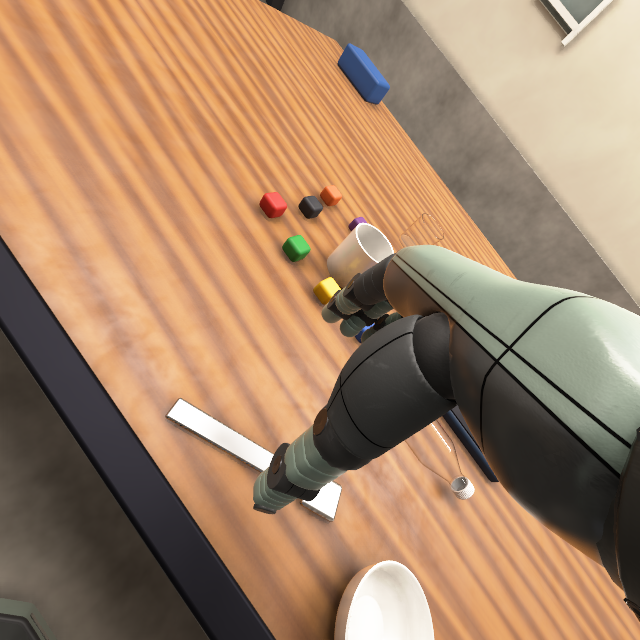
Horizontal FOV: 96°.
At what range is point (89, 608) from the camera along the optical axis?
2.404 feet

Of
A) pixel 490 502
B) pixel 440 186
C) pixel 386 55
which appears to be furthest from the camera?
pixel 386 55

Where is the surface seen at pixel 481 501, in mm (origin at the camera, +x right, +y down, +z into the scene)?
(309, 347, 548)

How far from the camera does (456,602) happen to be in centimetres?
42.1

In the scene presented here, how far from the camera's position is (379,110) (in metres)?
1.322

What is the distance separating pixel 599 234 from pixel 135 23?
2233mm

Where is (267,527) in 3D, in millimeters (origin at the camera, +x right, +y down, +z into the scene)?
(-60, 237, 327)

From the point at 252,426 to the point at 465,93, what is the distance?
7.211 feet

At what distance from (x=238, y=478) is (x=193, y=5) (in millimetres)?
1142

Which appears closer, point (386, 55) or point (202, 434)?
point (202, 434)

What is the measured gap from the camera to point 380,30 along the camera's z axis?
181.3 centimetres

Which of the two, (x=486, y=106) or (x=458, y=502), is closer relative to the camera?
(x=458, y=502)

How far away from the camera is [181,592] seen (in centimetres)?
25.7

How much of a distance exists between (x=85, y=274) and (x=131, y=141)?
0.263 m

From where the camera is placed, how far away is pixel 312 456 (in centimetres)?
12.0

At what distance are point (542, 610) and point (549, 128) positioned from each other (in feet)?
6.869

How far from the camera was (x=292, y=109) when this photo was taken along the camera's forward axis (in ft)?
2.711

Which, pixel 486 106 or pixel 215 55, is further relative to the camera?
pixel 486 106

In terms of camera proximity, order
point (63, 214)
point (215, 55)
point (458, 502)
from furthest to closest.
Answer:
1. point (215, 55)
2. point (458, 502)
3. point (63, 214)

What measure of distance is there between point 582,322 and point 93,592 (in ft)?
3.881

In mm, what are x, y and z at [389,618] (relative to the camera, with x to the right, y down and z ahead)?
(84, 363, 348)

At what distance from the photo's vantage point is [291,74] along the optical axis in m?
0.933

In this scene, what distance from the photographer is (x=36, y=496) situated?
0.765 meters
